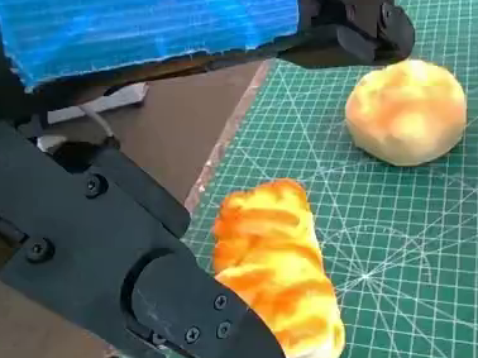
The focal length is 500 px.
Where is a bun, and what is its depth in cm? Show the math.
Position in the image: (406, 111)
Edge pixels: (349, 133), (466, 95)
Apparent size = sqrt((466 - 349)^2 + (133 - 95)^2) = 123 px
Physical size: about 7.8 cm
Distance from the camera = focal length * physical size / apparent size = 500 * 7.8 / 123 = 31.7 cm
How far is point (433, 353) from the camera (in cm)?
23.3
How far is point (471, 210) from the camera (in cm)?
28.8
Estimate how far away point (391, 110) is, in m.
0.310
